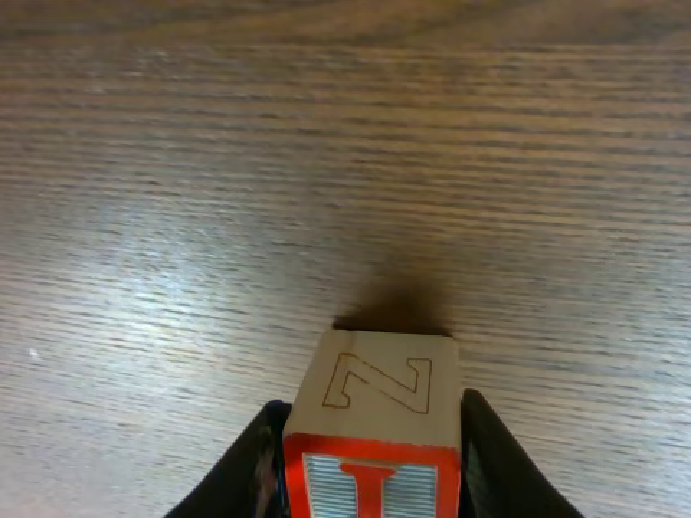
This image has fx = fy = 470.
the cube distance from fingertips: 0.8 inches
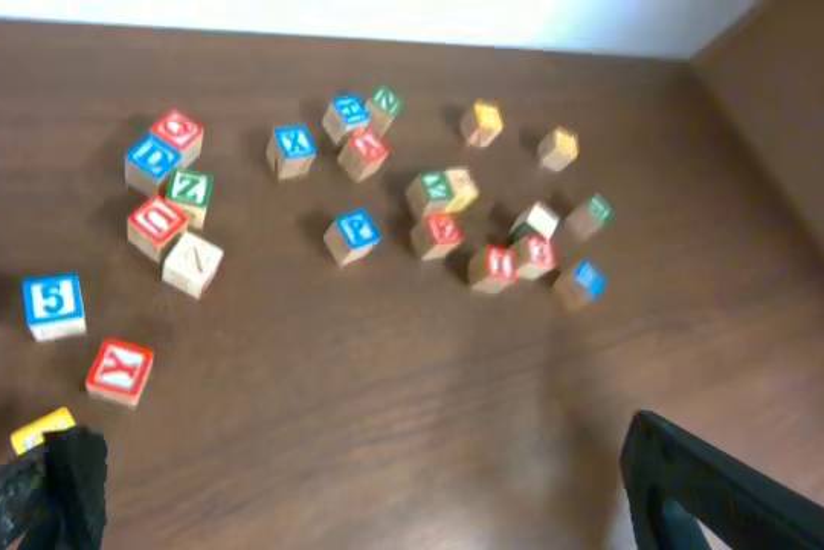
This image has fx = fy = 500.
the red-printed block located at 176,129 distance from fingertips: 13.9 inches
